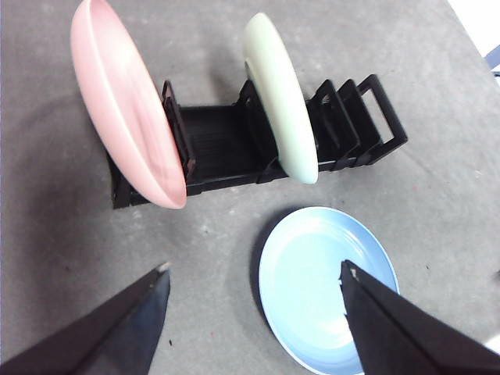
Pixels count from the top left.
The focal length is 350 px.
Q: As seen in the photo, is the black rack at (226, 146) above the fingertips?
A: yes
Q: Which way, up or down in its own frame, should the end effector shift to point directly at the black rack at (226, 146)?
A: down
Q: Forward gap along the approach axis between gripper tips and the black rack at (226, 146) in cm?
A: approx. 36.0 cm
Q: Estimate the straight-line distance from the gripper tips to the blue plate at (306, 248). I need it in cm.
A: approx. 35.3 cm
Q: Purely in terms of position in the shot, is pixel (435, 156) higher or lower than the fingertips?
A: higher
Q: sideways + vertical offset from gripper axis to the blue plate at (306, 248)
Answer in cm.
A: 6.6 cm right / 16.6 cm down
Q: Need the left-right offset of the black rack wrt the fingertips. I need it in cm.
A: 4.0 cm left
